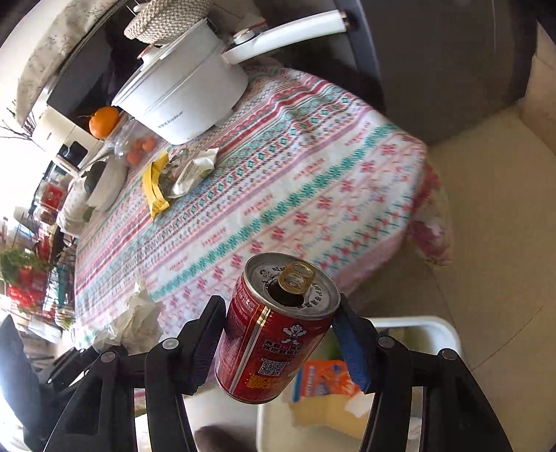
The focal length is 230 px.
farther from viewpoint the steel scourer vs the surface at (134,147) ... steel scourer not found
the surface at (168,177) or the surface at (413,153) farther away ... the surface at (168,177)
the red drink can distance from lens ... 8 centimetres
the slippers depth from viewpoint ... not in view
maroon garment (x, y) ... not in this picture
